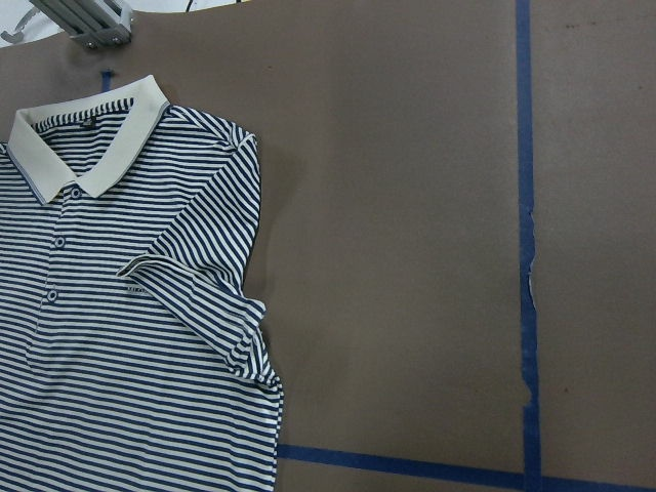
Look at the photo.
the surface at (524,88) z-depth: 14.1 in.
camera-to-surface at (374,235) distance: 14.3 in.
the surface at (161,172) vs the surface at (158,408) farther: The surface at (161,172).
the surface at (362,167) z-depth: 15.0 in.
